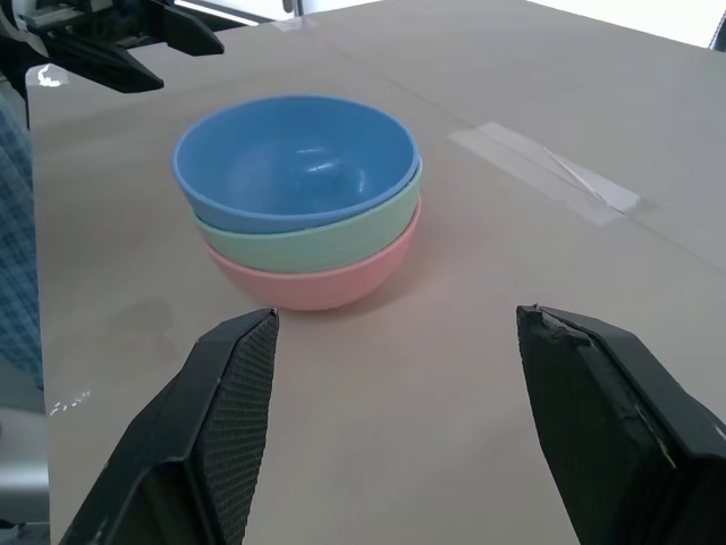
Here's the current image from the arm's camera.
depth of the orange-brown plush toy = Not in this picture
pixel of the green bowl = (328, 234)
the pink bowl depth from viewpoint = 226 mm
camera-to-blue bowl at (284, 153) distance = 298 mm
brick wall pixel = No brick wall in view
